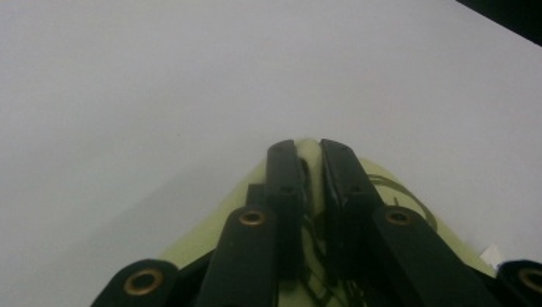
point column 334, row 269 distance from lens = 3.1 in
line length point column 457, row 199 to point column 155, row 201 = 5.8 in
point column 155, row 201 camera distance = 5.4 in
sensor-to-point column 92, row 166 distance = 5.6 in
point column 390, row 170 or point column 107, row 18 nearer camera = point column 390, row 170
